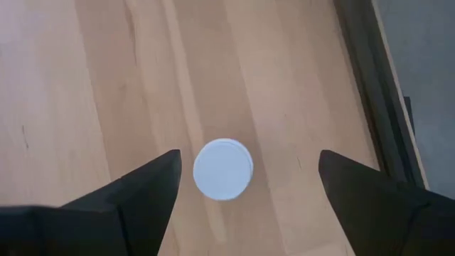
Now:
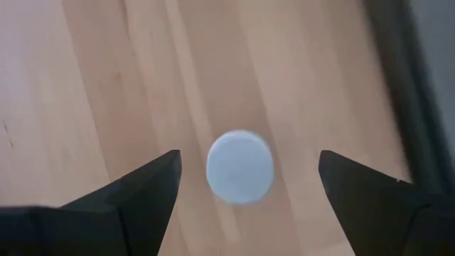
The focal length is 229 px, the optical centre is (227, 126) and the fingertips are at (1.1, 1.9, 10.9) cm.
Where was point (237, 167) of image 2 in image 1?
[219, 168]
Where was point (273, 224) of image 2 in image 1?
[258, 226]
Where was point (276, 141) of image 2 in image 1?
[263, 150]
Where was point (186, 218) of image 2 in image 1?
[179, 218]
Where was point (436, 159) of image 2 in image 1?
[404, 166]
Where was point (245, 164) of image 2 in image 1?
[226, 166]
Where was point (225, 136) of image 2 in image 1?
[212, 142]
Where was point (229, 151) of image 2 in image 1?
[213, 154]
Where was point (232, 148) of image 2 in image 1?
[215, 152]
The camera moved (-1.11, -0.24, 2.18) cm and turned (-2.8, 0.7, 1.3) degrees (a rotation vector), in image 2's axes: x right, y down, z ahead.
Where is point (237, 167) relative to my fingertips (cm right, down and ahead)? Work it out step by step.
Match in image 1: (219, 168)
Lens distortion: small
Corrected for the turn = (219, 168) rotated by (2.8, -0.7, -1.3) degrees = (217, 157)
Parallax in x = 217 - 237 = -20 px
Pixels from centre = 217 - 227 = -10 px
Depth = (focal length · move right - pixels from centre · move ahead) / parallax = (229 · (-1.11) - (-10) · 2.18) / (-20) = (-254.19 - (-21.8)) / (-20) = -232.39 / (-20) = 11.6 cm
Right of the camera = (x - centre x) · depth / focal length = (237 - 227) · 11.6 / 229 = 0.5 cm
Down from the camera = (y - centre y) · depth / focal length = (167 - 126) · 11.6 / 229 = 2.1 cm
Offset = (right, down, depth) - fingertips = (0.5, 2.1, 11.6) - (1.1, 1.9, 10.9) = (-0.6, 0.2, 0.7) cm
Would the fingertips close on that exact spot? maybe
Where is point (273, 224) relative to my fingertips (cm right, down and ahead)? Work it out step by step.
Match in image 1: (258, 226)
Lens distortion: small
Corrected for the turn = (258, 226) rotated by (2.8, -0.7, -1.3) degrees = (257, 212)
Parallax in x = 257 - 273 = -16 px
Pixels from centre = 257 - 227 = 30 px
Depth = (focal length · move right - pixels from centre · move ahead) / parallax = (229 · (-1.11) - 30 · 2.18) / (-16) = (-254.19 - 65.4) / (-16) = -319.59 / (-16) = 20.0 cm
Right of the camera = (x - centre x) · depth / focal length = (273 - 227) · 20.0 / 229 = 4.0 cm
Down from the camera = (y - centre y) · depth / focal length = (224 - 126) · 20.0 / 229 = 8.6 cm
Offset = (right, down, depth) - fingertips = (4.0, 8.6, 20.0) - (1.1, 1.9, 10.9) = (2.9, 6.7, 9.1) cm
Would the fingertips close on that exact spot? no
